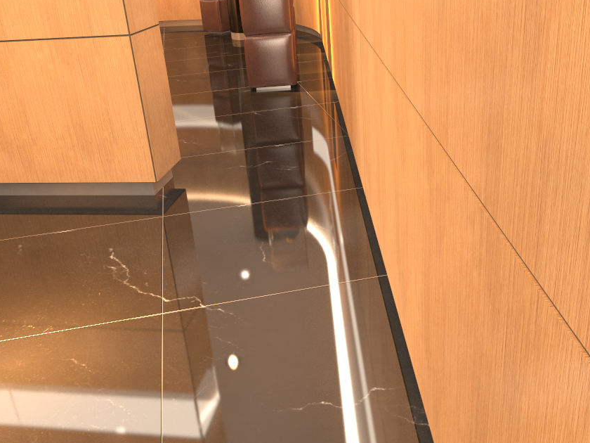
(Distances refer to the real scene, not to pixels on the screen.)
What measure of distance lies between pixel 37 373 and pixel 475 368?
1.69m

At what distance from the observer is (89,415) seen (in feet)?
6.63

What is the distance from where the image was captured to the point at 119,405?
205 cm

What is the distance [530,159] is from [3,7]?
11.0 feet

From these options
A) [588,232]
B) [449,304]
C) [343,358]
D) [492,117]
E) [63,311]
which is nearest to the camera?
[588,232]

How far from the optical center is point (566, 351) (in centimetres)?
70

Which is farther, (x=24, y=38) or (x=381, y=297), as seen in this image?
(x=24, y=38)

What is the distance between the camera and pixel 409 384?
79.5 inches

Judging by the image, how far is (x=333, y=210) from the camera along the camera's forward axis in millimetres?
3329

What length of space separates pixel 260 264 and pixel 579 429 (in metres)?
2.22

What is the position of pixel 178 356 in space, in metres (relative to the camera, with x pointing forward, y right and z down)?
(2.27, -0.42, 0.49)

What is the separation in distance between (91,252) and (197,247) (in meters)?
0.53

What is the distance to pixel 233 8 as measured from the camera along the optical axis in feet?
29.6

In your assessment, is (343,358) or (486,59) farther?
(343,358)

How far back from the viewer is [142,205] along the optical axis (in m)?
3.60

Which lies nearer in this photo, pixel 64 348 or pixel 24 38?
pixel 64 348

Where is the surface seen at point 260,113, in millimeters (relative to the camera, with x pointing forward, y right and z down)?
(5273, -293, -912)

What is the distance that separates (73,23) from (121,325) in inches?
68.8

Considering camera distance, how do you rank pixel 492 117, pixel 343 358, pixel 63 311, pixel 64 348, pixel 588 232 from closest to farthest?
pixel 588 232 → pixel 492 117 → pixel 343 358 → pixel 64 348 → pixel 63 311

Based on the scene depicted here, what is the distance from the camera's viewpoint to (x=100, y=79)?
11.2 feet

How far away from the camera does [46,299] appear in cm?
272

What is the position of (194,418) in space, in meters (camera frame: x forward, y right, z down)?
(1.97, -0.31, 0.62)

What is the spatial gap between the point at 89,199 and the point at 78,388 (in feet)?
5.98
